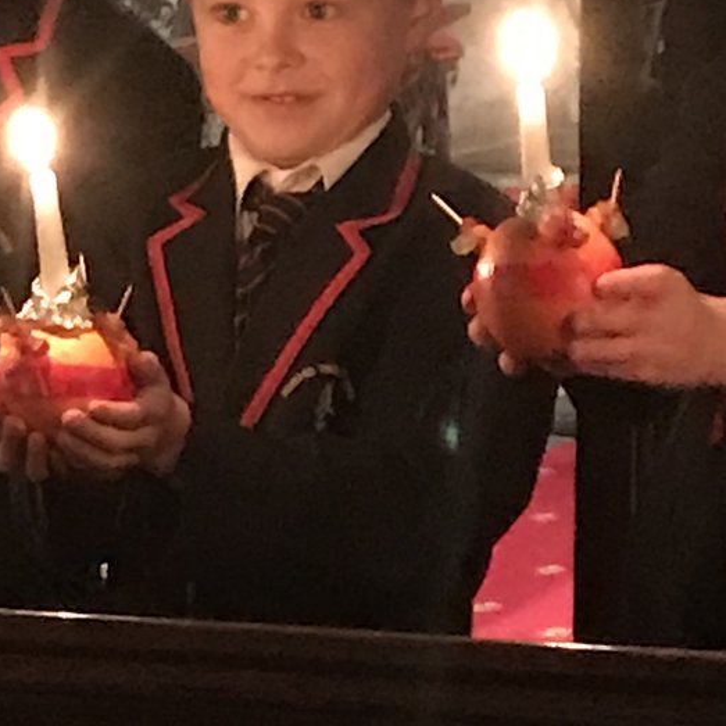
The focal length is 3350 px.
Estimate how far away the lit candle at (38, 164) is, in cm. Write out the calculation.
Endpoints: (32, 104), (49, 298)
Physical span ≈ 11.1 cm
Span in the image = √((49 − 32)² + (298 − 104)²) = 195 px
Depth = focal length × physical span ÷ span in the image = 3350 × 11.1 ÷ 195 = 190.7 cm
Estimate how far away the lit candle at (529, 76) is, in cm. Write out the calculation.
Endpoints: (525, 4), (529, 187)
Physical span ≈ 10.1 cm
Span in the image = √((529 − 525)² + (187 − 4)²) = 183 px
Depth = focal length × physical span ÷ span in the image = 3350 × 10.1 ÷ 183 = 184.9 cm
